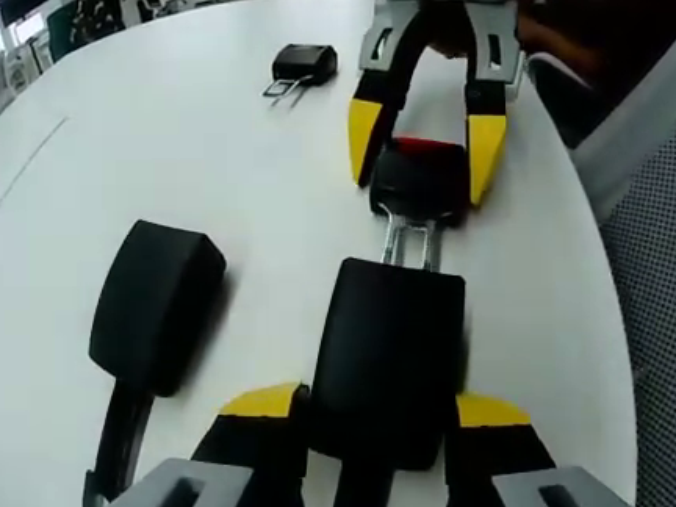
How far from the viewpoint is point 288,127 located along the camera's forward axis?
0.23 m

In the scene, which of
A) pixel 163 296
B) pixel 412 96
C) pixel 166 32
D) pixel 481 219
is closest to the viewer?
pixel 163 296

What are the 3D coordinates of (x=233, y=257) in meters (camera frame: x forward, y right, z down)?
(0.165, -0.054, 0.002)

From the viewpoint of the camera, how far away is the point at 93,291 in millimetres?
158

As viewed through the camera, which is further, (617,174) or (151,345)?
(617,174)

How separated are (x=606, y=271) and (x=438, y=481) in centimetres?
14.3

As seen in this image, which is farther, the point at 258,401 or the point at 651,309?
the point at 651,309

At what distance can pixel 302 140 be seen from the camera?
21.6 cm

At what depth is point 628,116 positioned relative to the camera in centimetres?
15.3

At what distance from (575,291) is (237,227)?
18.4cm

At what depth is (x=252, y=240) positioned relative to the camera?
0.17m

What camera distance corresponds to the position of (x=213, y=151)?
21.7 centimetres

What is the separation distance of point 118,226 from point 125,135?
121 mm

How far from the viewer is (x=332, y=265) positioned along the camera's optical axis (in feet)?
0.52

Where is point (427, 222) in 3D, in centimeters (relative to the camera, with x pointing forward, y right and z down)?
(16.2, 4.5, -1.5)

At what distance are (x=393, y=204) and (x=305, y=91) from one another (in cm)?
15.8

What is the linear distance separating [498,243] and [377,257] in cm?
6.5

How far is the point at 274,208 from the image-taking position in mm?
181

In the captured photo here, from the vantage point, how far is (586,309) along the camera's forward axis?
0.13m

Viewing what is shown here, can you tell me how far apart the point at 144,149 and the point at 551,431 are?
0.32 meters

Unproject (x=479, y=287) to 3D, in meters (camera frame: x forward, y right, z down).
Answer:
(0.146, 0.067, 0.017)

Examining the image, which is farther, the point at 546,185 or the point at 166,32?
the point at 166,32

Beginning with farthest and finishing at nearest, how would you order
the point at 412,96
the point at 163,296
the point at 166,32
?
the point at 166,32, the point at 412,96, the point at 163,296
